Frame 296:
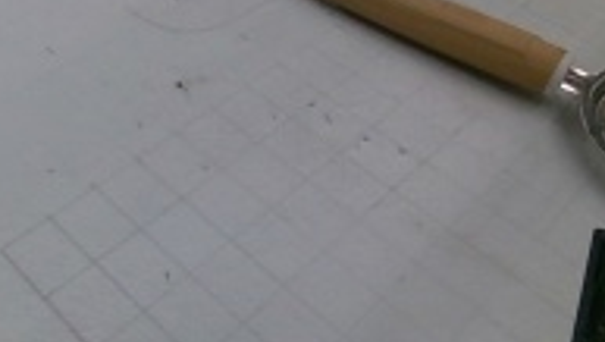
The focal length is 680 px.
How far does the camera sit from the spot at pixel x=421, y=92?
I'd say 0.291 meters.
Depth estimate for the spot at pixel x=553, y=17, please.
It's about 0.342 meters away.
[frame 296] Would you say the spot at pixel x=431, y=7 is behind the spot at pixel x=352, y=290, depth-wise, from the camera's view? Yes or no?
yes
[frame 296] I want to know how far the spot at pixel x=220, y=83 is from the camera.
It's about 0.274 meters away.
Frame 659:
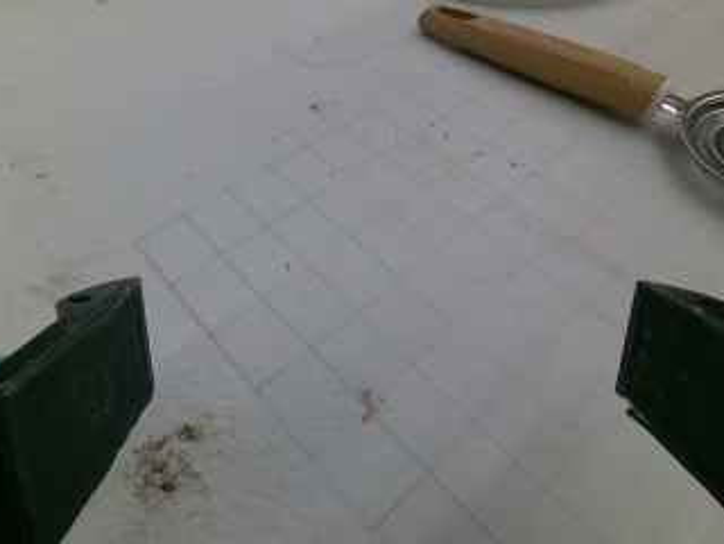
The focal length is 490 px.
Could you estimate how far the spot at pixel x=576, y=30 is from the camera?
About 0.276 meters from the camera.
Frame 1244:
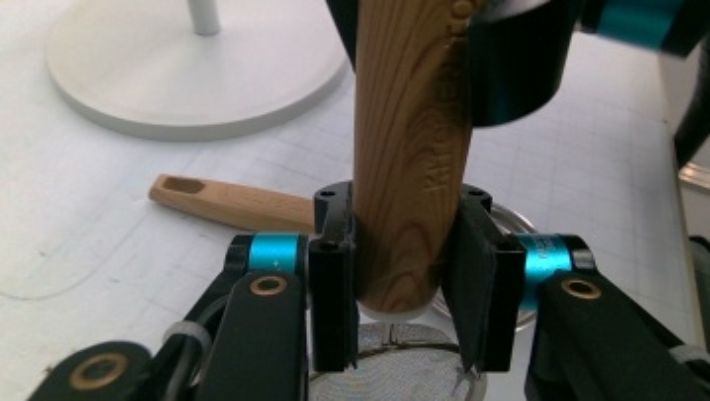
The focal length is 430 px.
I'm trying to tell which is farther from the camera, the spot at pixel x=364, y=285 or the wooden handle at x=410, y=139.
The spot at pixel x=364, y=285.
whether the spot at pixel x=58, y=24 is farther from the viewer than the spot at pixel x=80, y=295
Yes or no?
yes
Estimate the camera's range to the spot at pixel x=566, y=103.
Estimated at 0.308 meters.
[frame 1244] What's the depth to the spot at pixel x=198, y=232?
Approximately 0.218 meters.
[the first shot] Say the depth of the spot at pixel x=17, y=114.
Somewhere near 0.244 meters.
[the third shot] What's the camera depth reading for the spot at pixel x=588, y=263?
It's 0.074 meters away.
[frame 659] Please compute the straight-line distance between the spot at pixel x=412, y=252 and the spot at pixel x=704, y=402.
That's roughly 0.104 meters.
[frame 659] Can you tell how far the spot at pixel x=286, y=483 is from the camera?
Roughly 0.125 meters from the viewpoint.
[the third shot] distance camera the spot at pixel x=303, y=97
Estimated at 0.272 meters.
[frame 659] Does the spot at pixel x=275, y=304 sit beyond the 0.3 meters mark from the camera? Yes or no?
no
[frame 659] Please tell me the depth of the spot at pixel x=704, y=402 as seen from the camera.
Approximately 0.079 meters.
